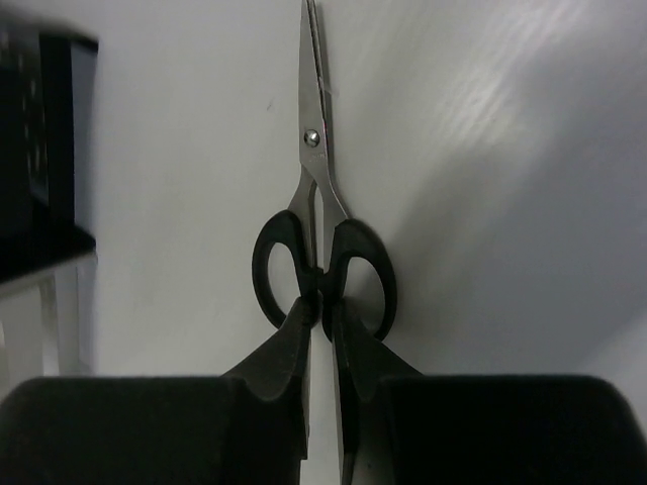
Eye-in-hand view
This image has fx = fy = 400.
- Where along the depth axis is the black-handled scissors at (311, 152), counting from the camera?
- ~131 millimetres
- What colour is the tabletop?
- The tabletop is a pale white-grey.
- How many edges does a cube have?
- A cube has twelve edges.
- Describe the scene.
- A pair of scissors lies on a pale, slightly shiny surface, with the dark jaws of a gripper at its handles. A blurry dark object is partly visible at the left edge, and soft shadows fall across the surface.
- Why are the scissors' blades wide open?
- The blades aren't wide open; they are closed together.
